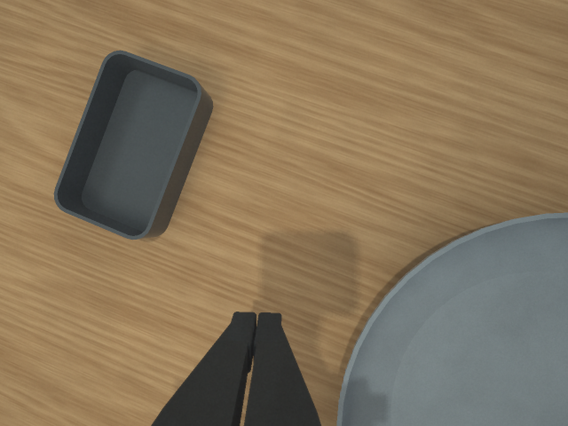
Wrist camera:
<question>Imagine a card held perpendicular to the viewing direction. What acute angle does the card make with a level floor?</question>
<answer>5°.</answer>
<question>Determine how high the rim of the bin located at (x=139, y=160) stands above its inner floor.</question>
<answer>2.1 centimetres.</answer>
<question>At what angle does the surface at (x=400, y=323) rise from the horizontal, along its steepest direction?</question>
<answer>22°.</answer>
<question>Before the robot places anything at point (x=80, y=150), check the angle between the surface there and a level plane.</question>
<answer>90°.</answer>
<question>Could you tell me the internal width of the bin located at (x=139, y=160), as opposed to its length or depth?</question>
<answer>6.0 centimetres.</answer>
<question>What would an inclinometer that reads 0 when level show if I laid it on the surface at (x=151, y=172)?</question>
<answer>0°.</answer>
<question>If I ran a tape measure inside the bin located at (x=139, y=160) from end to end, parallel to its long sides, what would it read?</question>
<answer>9.8 centimetres.</answer>
